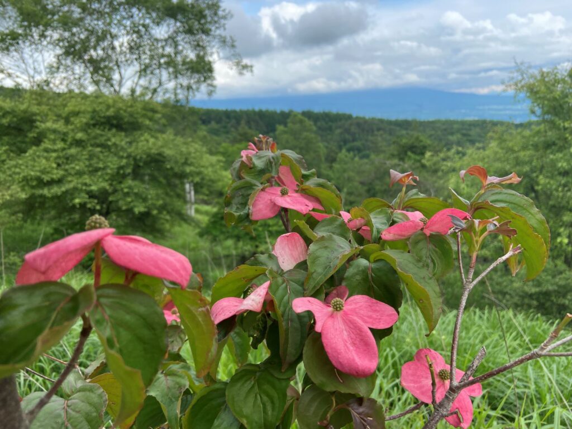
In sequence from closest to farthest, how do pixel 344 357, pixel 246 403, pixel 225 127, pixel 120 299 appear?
pixel 120 299
pixel 344 357
pixel 246 403
pixel 225 127

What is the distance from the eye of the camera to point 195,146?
766 centimetres

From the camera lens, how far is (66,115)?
6875 millimetres

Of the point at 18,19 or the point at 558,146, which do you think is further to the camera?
the point at 18,19

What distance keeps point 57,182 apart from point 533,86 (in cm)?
852

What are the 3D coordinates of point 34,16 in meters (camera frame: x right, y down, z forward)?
(-5.45, -4.29, 9.09)

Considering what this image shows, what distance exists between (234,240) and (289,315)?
8.02 metres

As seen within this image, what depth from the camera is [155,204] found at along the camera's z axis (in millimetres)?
7020

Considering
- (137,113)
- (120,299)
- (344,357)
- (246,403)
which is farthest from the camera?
(137,113)

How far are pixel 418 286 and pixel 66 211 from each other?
7.15 meters

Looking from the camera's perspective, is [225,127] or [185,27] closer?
[185,27]

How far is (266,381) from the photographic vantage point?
0.43 meters

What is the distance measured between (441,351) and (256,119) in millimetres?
26624

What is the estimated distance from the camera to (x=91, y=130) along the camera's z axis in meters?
6.73

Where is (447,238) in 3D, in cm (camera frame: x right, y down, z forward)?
(18, 3, 47)

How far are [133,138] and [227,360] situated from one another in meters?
6.27

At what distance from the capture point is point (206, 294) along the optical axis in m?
3.32

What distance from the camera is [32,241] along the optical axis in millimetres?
7684

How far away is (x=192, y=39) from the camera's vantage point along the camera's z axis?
1174 cm

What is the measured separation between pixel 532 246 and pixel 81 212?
7.12 meters

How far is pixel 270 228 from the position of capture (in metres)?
7.59

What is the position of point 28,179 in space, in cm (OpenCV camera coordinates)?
(-370, -51, 602)
